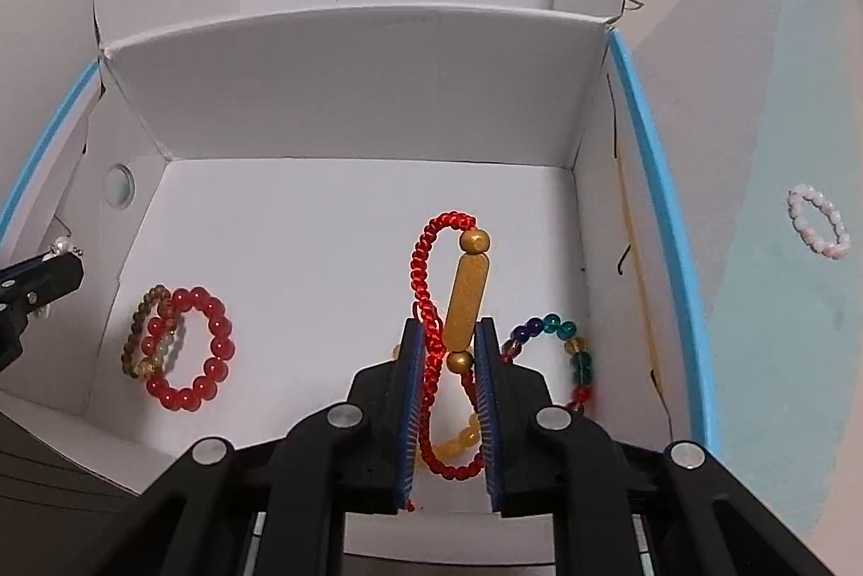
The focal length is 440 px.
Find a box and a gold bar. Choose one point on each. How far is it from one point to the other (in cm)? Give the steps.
Box: at (293, 91), depth ≈ 25.8 cm
Gold bar: at (471, 274), depth ≈ 12.2 cm
Difference in the image plane ≈ 14.6 cm
Depth difference = 25.8 - 12.2 = 13.6 cm
Distance = sqrt(difference in the image plane^2 + depth difference^2) = sqrt(14.6^2 + 13.6^2) = 20.0 cm
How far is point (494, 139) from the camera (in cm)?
28.7
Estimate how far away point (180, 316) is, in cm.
24.2
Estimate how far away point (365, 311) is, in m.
0.248
